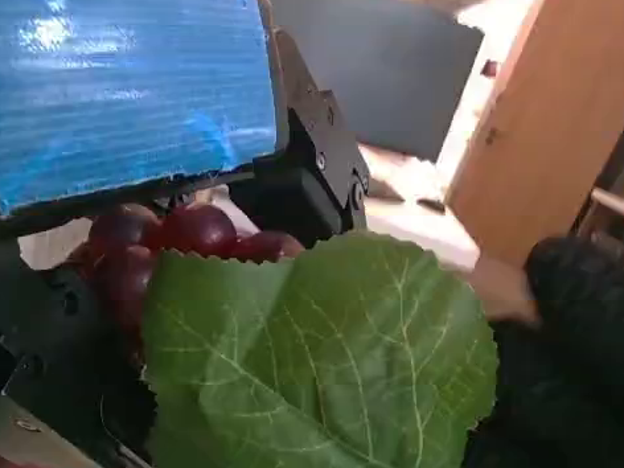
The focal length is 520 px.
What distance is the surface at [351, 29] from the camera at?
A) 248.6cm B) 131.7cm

B

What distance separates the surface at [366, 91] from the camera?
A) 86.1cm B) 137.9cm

B

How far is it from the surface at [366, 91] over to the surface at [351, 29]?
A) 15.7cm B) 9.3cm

A

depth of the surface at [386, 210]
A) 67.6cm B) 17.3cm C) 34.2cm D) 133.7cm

D

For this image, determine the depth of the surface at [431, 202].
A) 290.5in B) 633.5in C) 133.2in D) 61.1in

D

